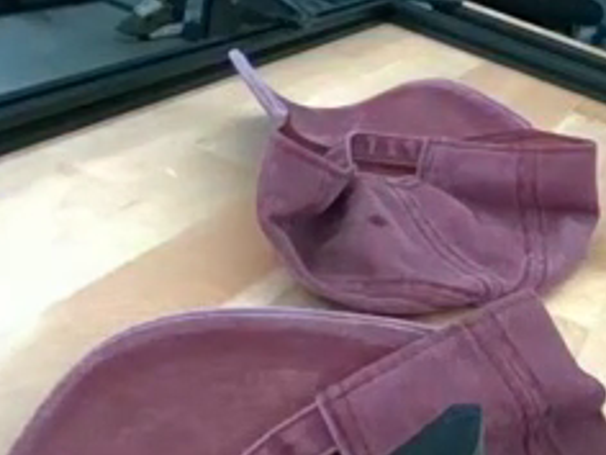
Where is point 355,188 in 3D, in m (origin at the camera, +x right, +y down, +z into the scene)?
(0.026, -0.018, 0.408)

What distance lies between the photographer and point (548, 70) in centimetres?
73.3

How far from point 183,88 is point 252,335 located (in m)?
0.28

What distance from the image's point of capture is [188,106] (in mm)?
533

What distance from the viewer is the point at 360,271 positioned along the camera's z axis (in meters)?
0.38

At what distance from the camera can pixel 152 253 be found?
1.285 feet

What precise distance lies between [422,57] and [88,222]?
38.8 cm

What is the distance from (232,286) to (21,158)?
13.6cm

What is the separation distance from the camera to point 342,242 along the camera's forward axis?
1.256 feet

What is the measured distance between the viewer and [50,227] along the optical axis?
0.40m

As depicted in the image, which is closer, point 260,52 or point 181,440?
point 181,440

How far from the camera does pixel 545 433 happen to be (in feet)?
0.93

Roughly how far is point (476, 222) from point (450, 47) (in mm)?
371

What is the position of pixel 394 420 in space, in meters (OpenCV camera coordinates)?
(0.030, 0.065, 0.279)

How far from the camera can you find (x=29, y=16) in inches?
105.34

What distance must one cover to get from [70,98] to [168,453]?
259 mm

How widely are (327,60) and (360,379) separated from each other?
409mm

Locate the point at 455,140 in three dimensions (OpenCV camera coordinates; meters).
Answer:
(0.087, -0.050, 0.473)

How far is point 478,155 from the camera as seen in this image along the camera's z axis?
0.46 meters
